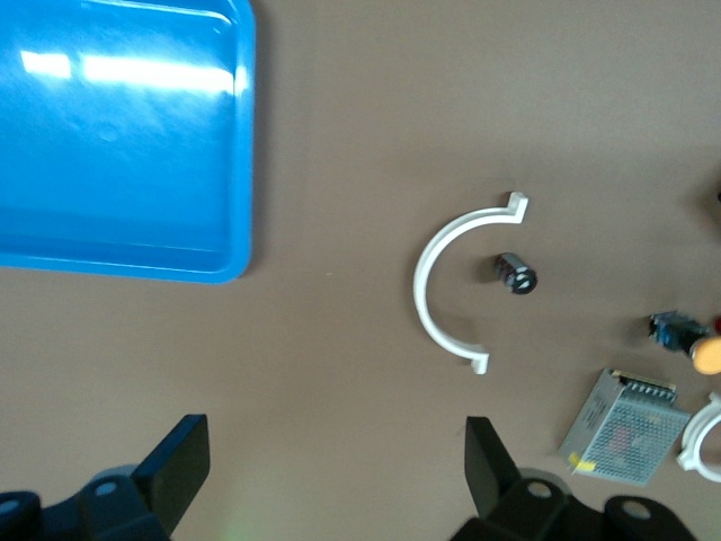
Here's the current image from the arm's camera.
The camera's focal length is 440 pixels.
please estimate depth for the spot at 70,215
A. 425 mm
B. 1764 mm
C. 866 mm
A. 425 mm
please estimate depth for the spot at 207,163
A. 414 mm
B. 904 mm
A. 414 mm
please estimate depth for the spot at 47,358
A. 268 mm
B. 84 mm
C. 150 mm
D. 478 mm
D. 478 mm
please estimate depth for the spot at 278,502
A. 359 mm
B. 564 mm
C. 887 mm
B. 564 mm
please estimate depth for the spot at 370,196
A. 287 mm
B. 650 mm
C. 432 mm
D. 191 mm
C. 432 mm
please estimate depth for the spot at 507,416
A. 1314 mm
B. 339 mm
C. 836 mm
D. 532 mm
D. 532 mm
